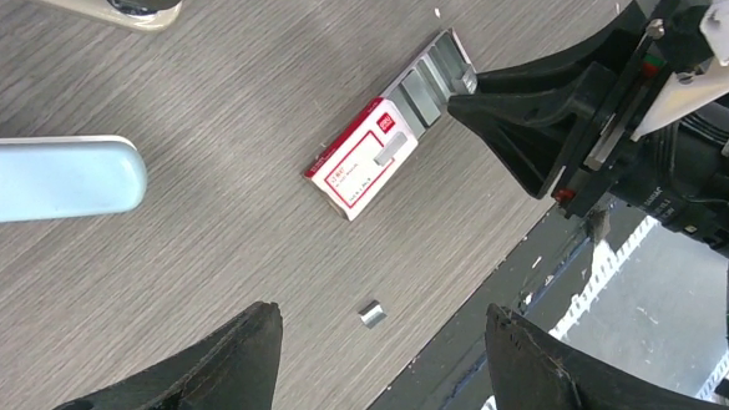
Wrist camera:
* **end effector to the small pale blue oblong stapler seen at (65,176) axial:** 6.2 centimetres
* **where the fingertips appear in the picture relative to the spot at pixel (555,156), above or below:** below
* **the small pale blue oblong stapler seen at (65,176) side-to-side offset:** 12.2 centimetres to the left
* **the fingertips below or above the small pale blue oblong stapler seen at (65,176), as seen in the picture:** below
